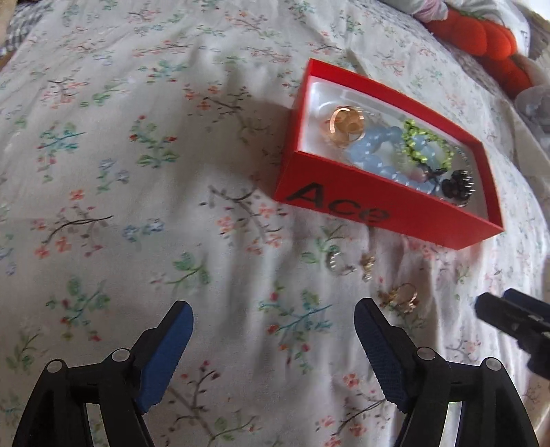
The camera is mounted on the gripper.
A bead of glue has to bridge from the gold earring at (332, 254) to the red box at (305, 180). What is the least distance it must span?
About 0.8 inches

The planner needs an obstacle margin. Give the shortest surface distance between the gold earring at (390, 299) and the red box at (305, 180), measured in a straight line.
About 1.4 inches

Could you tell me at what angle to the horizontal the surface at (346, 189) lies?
About 88 deg

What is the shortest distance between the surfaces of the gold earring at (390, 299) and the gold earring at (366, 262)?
About 0.5 inches

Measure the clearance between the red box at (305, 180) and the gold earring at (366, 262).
About 0.8 inches

